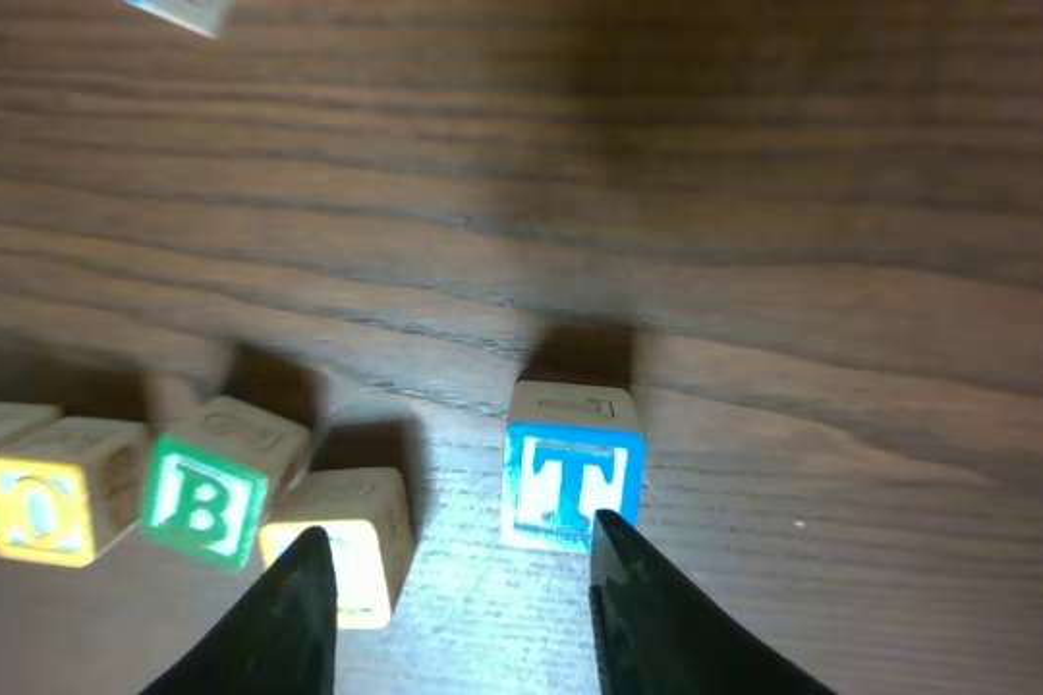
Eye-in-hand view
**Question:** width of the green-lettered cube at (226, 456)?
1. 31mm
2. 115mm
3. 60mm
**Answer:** 1

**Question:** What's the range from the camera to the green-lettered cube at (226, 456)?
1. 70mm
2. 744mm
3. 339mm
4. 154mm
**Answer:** 4

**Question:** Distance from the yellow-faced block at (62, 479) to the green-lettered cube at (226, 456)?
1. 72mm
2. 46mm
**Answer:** 2

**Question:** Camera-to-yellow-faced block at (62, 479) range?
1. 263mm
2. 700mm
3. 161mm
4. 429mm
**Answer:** 3

